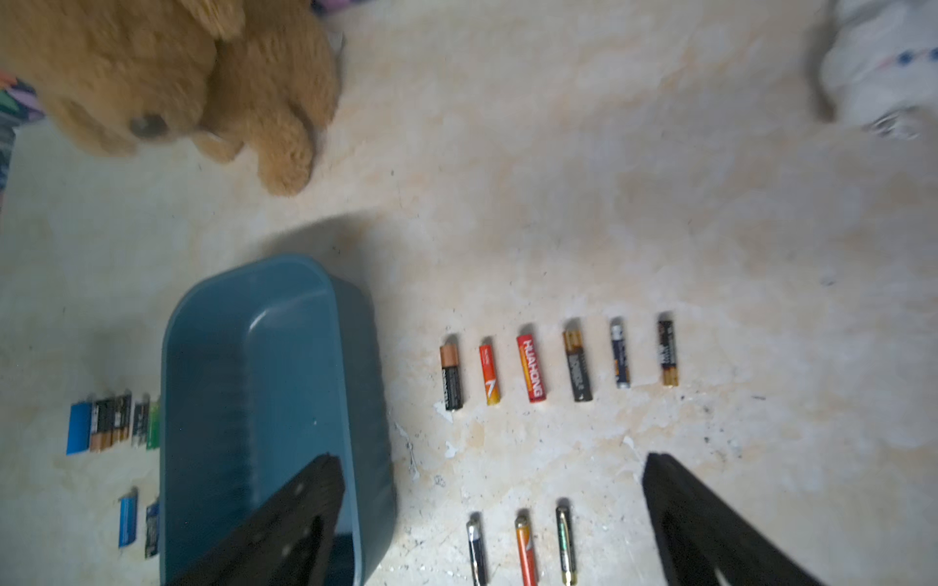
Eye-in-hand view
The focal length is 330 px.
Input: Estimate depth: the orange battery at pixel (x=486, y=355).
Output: 10.3 in
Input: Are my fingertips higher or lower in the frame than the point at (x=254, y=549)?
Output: higher
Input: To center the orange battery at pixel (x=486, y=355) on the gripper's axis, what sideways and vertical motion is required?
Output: right 0.1 in, down 2.9 in
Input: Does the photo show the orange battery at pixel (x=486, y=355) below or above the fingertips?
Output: above
